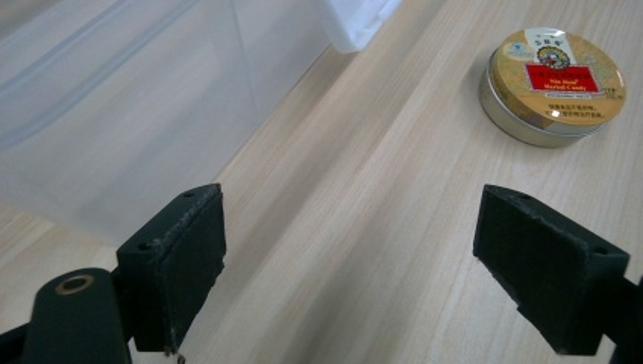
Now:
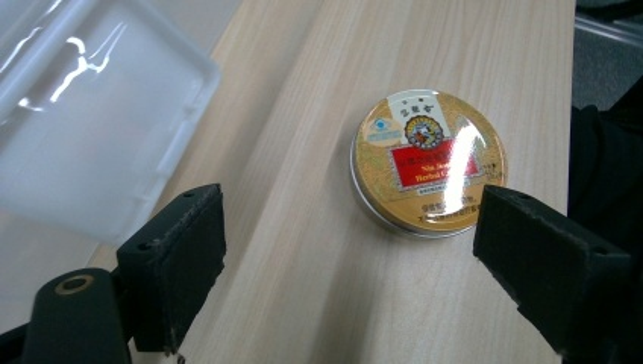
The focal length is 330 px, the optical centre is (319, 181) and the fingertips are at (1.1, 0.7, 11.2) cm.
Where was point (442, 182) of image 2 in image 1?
[566, 93]
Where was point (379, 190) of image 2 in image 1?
[514, 87]
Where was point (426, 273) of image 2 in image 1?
[538, 171]
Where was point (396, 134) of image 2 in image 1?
[530, 55]
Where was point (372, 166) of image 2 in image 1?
[509, 71]
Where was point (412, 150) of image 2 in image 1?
[542, 68]
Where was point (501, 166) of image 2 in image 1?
[620, 91]
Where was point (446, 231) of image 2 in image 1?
[570, 125]
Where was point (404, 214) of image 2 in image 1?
[533, 106]
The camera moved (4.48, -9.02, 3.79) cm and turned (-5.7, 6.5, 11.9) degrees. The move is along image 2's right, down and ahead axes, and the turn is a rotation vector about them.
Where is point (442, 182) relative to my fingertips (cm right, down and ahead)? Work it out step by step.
In image 1: (566, 93)
Lens distortion: small
With the camera's turn undone = (566, 93) rotated by (5.7, -6.5, -11.9) degrees = (495, 20)
Shift in y = 20 - 182 = -162 px
Pixels from centre = 20 - 181 = -161 px
Depth = (focal length * move down - pixels from centre * move ahead) / shift = (330 * (-9.02) - (-161) * 3.79) / (-162) = (-2976.6 - (-610.19)) / (-162) = -2366.41 / (-162) = 14.6 cm
Right of the camera = (x - centre x) * depth / focal length = (442 - 319) * 14.6 / 330 = 5.4 cm
Down from the camera = (y - centre y) * depth / focal length = (182 - 181) * 14.6 / 330 = 0.0 cm
Offset = (right, down, depth) - fingertips = (5.4, 0.0, 14.6) - (1.1, 0.7, 11.2) = (4.3, -0.7, 3.4) cm
Between the fingers? no
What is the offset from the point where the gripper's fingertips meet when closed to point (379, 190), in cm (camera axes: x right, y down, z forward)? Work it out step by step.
In image 1: (514, 87)
Lens distortion: small
With the camera's turn undone = (514, 87) rotated by (5.7, -6.5, -11.9) degrees = (447, 23)
Shift in y = 23 - 190 = -167 px
Pixels from centre = 23 - 181 = -158 px
Depth = (focal length * move down - pixels from centre * move ahead) / shift = (330 * (-9.02) - (-158) * 3.79) / (-167) = (-2976.6 - (-598.82)) / (-167) = -2377.78 / (-167) = 14.2 cm
Right of the camera = (x - centre x) * depth / focal length = (379 - 319) * 14.2 / 330 = 2.6 cm
Down from the camera = (y - centre y) * depth / focal length = (190 - 181) * 14.2 / 330 = 0.4 cm
Offset = (right, down, depth) - fingertips = (2.6, 0.4, 14.2) - (1.1, 0.7, 11.2) = (1.5, -0.3, 3.0) cm
Between the fingers? no
